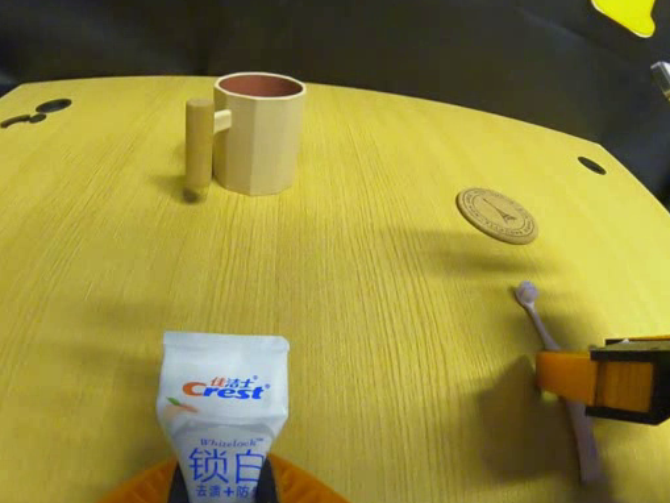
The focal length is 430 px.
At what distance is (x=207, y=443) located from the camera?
0.12 meters

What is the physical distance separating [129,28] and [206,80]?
0.15 metres

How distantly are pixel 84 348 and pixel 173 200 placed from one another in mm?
172

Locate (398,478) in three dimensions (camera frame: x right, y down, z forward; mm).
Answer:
(41, 133, 193)

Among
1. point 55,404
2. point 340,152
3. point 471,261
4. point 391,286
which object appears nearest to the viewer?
point 55,404

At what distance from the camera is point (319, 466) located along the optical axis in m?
0.19

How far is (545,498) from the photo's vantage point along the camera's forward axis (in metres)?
0.19

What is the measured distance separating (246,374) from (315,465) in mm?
94

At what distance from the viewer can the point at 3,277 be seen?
23.2cm

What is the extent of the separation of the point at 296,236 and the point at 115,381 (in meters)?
0.18

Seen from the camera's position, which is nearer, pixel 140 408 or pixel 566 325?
pixel 140 408

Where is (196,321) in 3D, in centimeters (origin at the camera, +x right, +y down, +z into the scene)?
(-8.4, 4.9, 24.5)

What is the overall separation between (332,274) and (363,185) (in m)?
0.14

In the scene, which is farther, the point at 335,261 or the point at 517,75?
the point at 517,75

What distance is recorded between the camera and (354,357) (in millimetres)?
250

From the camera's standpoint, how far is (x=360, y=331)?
0.27m

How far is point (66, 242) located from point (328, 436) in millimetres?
245

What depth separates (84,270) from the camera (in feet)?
0.84

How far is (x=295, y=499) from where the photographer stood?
103mm

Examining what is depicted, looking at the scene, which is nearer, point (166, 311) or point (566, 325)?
point (166, 311)

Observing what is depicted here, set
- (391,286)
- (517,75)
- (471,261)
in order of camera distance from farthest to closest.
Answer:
1. (517,75)
2. (471,261)
3. (391,286)

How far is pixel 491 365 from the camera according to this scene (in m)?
0.27

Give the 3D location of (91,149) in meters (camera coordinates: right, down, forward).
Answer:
(-0.253, -0.131, 0.385)
